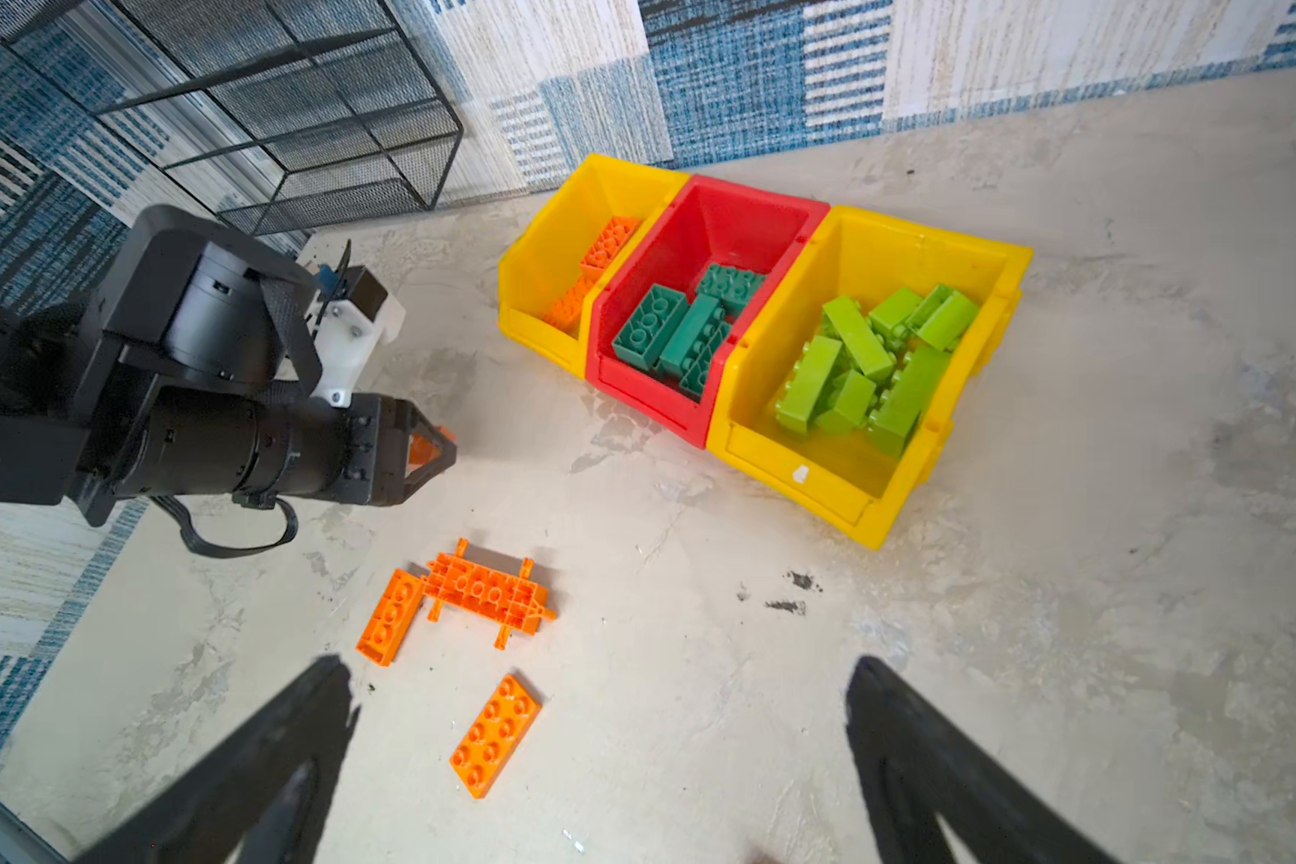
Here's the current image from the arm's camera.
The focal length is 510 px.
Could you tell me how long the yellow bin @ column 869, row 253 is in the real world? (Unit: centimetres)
Approximately 18.2 centimetres.

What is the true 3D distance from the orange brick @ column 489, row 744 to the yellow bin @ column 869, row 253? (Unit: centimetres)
Approximately 40.7 centimetres.

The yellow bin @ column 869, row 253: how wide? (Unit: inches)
Approximately 4.7 inches.

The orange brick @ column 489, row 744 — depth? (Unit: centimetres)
Approximately 33.7 centimetres.

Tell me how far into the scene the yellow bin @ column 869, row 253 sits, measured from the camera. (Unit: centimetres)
Approximately 35.4 centimetres.

